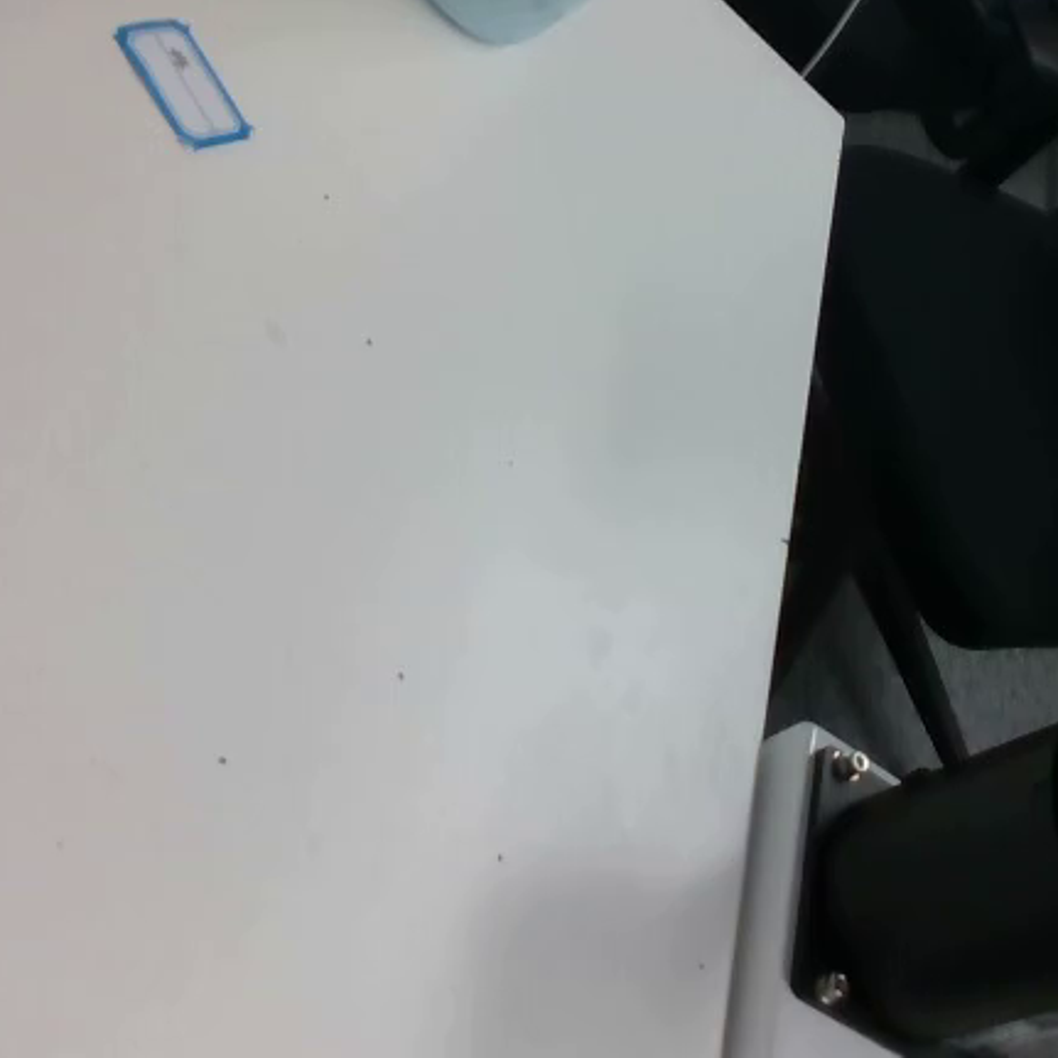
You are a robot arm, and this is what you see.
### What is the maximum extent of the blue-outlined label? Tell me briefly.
It's about 4.0 centimetres long.

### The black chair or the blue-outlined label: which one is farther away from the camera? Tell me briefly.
The farther one is the black chair.

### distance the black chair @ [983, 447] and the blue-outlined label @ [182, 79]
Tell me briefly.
It comes to 93.4 centimetres.

